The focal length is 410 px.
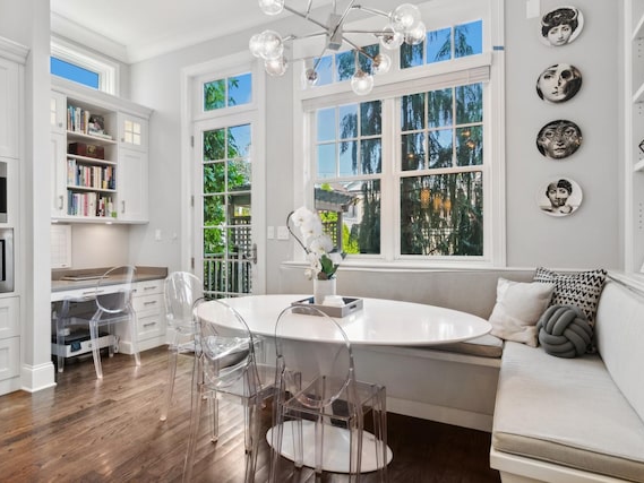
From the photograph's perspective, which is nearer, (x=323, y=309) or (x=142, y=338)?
(x=323, y=309)

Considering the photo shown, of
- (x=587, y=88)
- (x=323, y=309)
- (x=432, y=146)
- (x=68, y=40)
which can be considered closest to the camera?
(x=323, y=309)

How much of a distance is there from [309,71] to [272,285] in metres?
1.98

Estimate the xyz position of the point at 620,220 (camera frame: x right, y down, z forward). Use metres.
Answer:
(1.81, -0.13, 2.47)

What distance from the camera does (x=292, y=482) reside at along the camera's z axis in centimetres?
185

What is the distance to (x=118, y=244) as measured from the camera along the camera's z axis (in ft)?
14.6

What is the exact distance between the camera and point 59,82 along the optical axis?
349 cm

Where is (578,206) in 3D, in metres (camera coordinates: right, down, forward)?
(1.63, -0.22, 2.58)

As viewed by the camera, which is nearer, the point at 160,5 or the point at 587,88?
the point at 587,88

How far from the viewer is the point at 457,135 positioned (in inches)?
119

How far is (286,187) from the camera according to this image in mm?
3619

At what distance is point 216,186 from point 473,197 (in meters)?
2.47

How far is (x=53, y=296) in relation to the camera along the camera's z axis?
3.25m

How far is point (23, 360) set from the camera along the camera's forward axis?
9.76 feet

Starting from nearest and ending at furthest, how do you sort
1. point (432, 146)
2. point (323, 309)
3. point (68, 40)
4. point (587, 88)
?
point (323, 309)
point (587, 88)
point (432, 146)
point (68, 40)

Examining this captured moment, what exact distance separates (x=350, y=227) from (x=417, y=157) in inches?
30.8

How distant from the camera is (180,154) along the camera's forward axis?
4.22 m

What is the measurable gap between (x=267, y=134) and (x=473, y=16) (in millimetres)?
1883

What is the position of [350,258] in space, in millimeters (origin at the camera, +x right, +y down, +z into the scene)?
(236, 141, 3399)

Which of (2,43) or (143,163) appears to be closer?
(2,43)

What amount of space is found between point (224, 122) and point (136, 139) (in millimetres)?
1024

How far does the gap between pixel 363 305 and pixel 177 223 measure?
2.56m

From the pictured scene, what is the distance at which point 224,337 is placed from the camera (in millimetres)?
2251
